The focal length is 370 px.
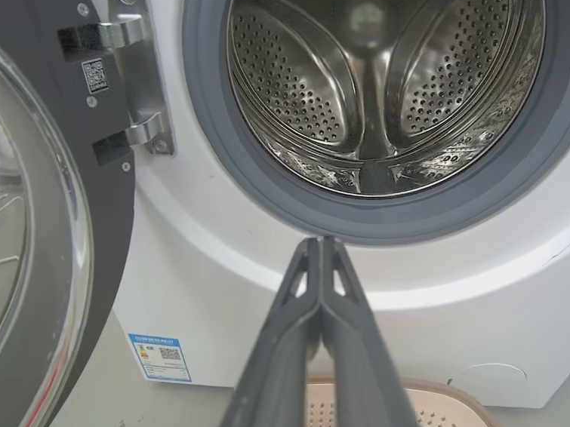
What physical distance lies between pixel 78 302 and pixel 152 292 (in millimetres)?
260

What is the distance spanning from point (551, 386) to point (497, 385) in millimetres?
80

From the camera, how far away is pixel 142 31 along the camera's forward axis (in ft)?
1.016

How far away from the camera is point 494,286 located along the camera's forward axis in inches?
15.09

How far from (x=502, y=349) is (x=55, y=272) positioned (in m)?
0.480

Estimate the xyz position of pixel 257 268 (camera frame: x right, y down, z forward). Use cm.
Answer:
(-3.1, 6.4, 43.7)

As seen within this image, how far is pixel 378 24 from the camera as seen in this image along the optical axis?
622mm

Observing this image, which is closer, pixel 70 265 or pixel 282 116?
pixel 70 265

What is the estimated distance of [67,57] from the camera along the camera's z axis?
260mm

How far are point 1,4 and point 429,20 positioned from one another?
0.595 m

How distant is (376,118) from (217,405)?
1.880 ft

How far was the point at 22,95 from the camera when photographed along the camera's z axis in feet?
0.558

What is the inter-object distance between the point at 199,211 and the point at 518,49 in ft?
1.922

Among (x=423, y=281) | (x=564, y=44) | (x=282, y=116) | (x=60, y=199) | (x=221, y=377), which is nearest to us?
(x=60, y=199)

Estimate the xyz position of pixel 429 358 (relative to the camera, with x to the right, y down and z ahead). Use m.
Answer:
(0.189, 0.193, 0.468)

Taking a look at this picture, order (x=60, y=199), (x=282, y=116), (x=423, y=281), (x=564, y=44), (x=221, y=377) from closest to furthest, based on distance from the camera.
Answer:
1. (x=60, y=199)
2. (x=564, y=44)
3. (x=423, y=281)
4. (x=221, y=377)
5. (x=282, y=116)

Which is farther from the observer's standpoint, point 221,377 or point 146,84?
point 221,377

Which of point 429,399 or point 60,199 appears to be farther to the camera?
point 429,399

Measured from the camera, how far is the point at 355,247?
0.406m

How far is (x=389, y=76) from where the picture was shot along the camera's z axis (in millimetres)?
666

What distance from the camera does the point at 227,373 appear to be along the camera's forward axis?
1.790 ft

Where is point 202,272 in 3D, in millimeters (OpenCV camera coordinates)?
(-92, 67, 431)

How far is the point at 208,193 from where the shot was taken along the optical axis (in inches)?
15.55
